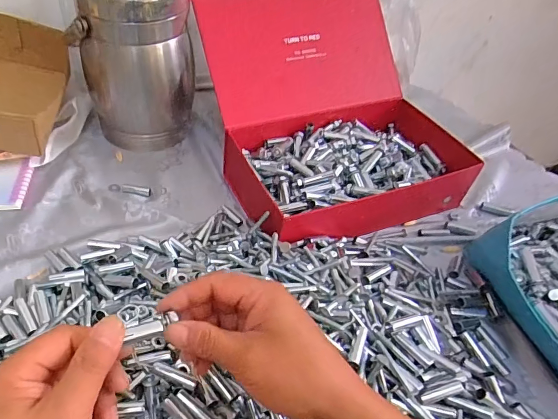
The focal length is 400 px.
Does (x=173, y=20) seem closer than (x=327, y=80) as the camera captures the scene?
Yes

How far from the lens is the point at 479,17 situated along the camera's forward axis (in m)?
1.113

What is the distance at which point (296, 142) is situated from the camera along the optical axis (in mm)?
600

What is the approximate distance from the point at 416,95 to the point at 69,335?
2.592ft

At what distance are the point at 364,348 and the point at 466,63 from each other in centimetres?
101.1

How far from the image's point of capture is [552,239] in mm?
502

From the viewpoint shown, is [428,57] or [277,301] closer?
[277,301]

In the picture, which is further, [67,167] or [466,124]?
[466,124]

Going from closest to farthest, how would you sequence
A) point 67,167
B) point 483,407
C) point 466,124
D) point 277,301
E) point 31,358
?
point 31,358 → point 277,301 → point 483,407 → point 67,167 → point 466,124

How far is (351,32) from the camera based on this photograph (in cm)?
65.1

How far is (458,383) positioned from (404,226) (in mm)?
236

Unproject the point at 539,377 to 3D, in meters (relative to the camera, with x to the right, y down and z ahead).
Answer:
(0.268, 0.178, 0.445)

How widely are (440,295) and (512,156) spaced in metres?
0.370

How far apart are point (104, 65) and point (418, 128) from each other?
0.465m

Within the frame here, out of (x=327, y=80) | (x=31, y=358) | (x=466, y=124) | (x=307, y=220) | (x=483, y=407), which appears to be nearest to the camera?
(x=31, y=358)

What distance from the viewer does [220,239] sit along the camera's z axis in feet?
1.645

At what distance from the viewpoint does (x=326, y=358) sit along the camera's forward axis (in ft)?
0.850

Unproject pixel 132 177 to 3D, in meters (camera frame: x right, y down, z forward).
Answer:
(-0.215, -0.045, 0.569)

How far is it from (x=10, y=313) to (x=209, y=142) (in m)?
0.395

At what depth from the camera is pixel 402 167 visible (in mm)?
570

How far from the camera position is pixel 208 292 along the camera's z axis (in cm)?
27.7

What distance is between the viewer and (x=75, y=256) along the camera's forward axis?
1.441 feet

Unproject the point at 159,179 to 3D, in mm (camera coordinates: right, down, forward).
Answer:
(-177, -42, 576)
